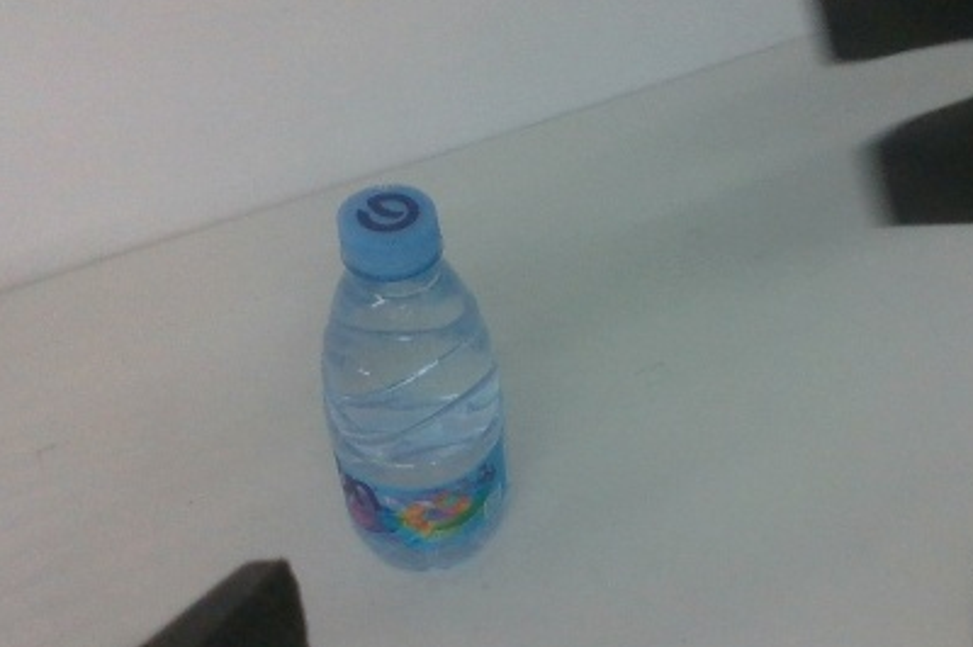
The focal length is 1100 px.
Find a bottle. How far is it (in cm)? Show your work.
Pixel: (417, 383)
Edge pixels: (324, 384), (496, 365)
Span in the image = √((496 - 324)² + (384 - 365)²) = 173 px
Physical span ≈ 6.2 cm
Distance from the camera = focal length · physical span / span in the image = 1100 · 6.2 / 173 = 39.4 cm
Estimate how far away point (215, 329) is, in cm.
58.2
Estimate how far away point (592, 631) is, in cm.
45.1
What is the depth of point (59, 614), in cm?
45.3
